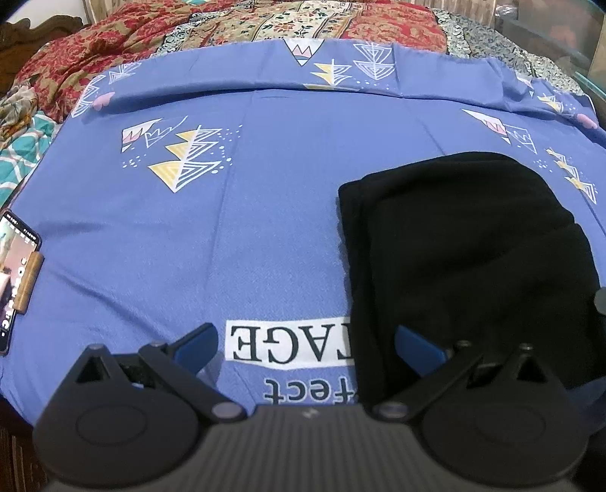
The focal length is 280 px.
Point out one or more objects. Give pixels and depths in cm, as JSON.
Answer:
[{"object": "blue bedsheet", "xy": [227, 234], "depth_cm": 23.7}, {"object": "black pants", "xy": [466, 257], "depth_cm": 15.0}]

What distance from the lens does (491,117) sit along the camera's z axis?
39.3 cm

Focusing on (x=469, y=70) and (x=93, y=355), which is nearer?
(x=93, y=355)

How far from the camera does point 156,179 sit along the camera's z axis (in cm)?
27.8

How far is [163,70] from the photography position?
43.8 centimetres

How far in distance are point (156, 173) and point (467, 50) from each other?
759 mm

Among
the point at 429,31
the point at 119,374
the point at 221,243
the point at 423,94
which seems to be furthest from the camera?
the point at 429,31

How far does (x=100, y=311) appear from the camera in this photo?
0.188 metres

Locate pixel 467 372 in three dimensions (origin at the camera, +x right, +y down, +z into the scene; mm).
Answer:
(51, 37, 77)

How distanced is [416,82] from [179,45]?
53.6 centimetres

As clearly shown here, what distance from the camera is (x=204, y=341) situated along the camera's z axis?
0.119m

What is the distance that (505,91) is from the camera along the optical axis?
406 millimetres

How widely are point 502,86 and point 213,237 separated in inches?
24.32

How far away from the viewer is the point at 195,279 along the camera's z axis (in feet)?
0.694

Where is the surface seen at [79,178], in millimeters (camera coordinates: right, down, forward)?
(-346, -122, 304)

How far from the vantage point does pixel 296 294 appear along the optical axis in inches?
8.19

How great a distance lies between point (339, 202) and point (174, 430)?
23.8 cm

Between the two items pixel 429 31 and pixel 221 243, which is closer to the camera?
pixel 221 243
